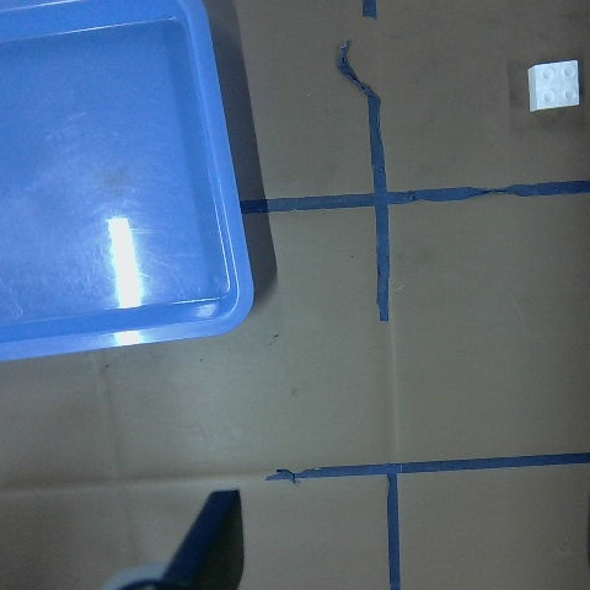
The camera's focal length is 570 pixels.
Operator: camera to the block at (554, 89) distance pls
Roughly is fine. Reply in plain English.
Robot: Somewhere near 42 cm.
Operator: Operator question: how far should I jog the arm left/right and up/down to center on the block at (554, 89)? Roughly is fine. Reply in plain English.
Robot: Move the gripper 12 cm right and 19 cm up.
